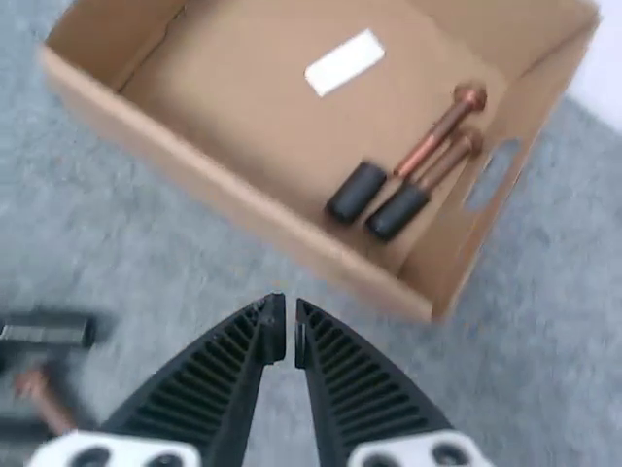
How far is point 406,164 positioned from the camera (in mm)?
250

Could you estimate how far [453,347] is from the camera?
248mm

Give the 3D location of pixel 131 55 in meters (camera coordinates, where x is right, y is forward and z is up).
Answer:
(-0.097, 0.225, 0.091)

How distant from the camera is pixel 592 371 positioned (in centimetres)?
26.2

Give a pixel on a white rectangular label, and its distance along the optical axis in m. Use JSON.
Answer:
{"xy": [345, 63], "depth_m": 0.259}

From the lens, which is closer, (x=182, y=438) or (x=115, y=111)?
(x=182, y=438)

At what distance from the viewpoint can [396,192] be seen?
242 mm

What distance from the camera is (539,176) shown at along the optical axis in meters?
0.276

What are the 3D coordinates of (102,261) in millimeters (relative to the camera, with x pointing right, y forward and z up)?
(-109, 219, -14)

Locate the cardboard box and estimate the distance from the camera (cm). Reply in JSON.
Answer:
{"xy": [244, 208], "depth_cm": 18.5}

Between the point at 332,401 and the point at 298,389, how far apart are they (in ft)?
0.472

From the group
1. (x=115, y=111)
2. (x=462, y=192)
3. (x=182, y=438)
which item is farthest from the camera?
(x=462, y=192)

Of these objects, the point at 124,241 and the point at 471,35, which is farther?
the point at 471,35

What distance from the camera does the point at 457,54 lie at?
10.85 inches

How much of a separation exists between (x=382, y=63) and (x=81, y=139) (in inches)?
6.83

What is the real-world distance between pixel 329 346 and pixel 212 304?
0.425ft

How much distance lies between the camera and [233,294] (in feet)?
0.751

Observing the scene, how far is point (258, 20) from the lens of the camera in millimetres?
254

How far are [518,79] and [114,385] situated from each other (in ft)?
0.940
